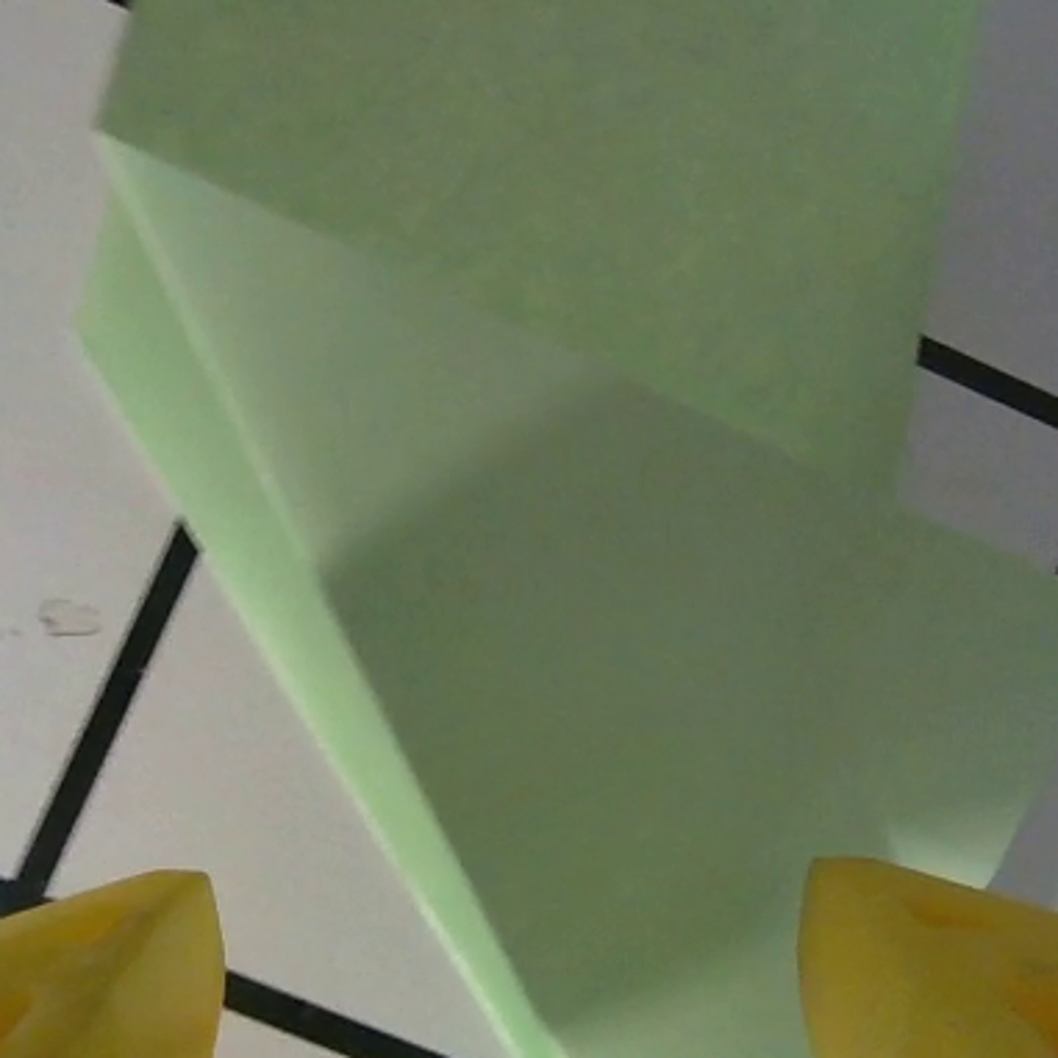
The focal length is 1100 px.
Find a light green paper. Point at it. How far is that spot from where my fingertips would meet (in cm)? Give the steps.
Where the fingertips would meet: at (506, 927), depth ~ 9.3 cm
Light green paper: at (628, 93), depth ~ 13.0 cm
Ahead = object depth - fingertip depth = 13.0 - 9.3 = 3.7 cm
Right of the fingertips ~ 1.5 cm
Down from the fingertips ~ -8.6 cm
Total distance = sqrt(ahead**2 + right**2 + down**2) = sqrt(3.7**2 + 1.5**2 + (-8.6)**2) = 9.5 cm
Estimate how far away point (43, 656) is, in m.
0.121
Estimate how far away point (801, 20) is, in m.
0.135
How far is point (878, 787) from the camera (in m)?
0.127
